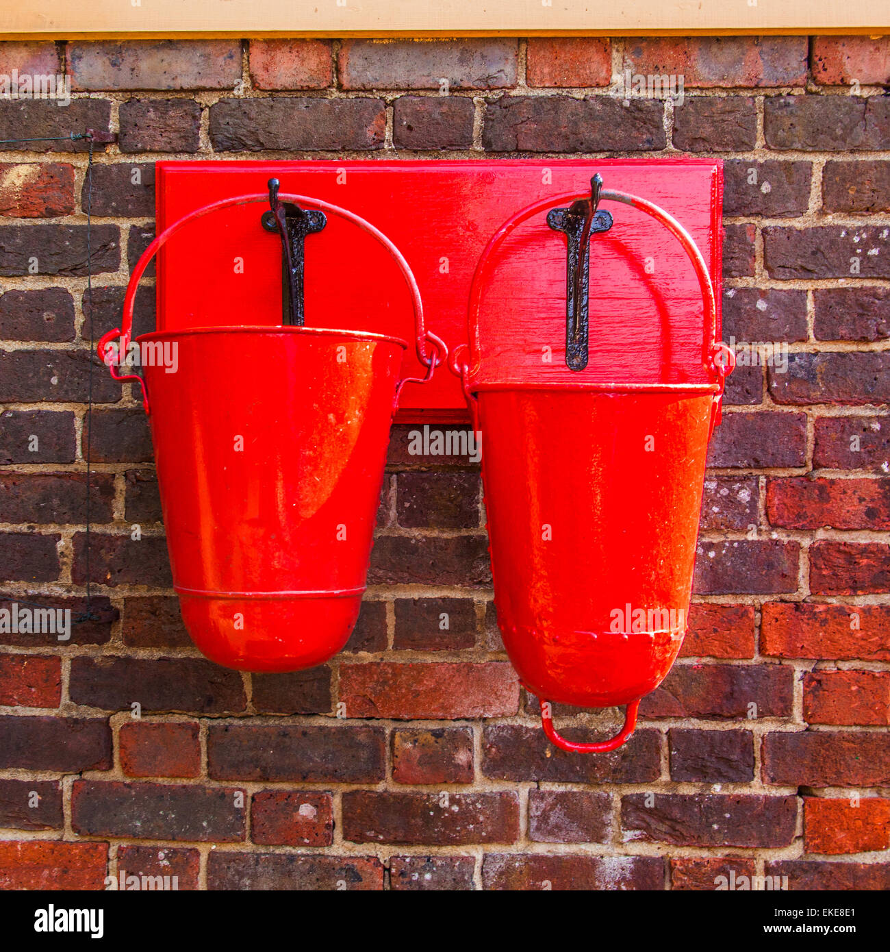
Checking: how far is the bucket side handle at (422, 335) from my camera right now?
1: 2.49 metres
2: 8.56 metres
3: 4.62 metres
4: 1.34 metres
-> 4
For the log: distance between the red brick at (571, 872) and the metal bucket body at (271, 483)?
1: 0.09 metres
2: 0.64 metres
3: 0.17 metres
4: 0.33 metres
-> 2
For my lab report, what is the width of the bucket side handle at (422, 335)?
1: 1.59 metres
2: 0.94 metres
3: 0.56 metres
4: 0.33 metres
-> 4
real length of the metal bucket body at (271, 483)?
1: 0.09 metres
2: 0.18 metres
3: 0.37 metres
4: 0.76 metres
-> 3
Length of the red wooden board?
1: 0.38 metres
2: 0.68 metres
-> 2
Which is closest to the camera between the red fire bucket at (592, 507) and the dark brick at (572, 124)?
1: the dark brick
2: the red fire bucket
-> 2
